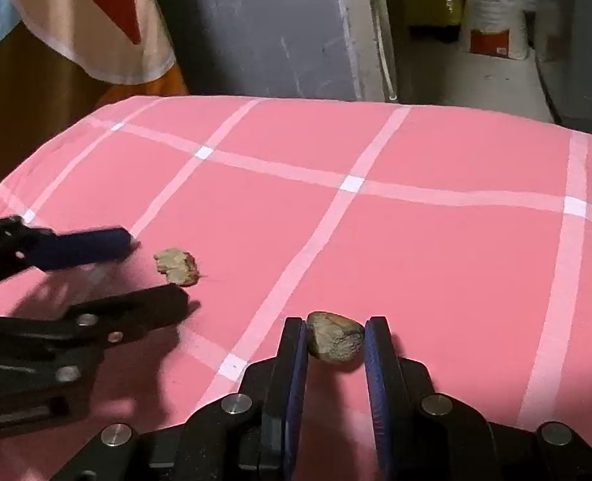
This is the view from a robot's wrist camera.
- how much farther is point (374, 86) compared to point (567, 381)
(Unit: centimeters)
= 48.0
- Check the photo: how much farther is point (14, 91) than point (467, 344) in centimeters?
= 20.0
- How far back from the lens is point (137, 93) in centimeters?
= 46.2
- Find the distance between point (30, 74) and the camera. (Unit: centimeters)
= 32.5
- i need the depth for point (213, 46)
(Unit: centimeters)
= 60.4
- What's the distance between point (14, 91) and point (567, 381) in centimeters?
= 48.1
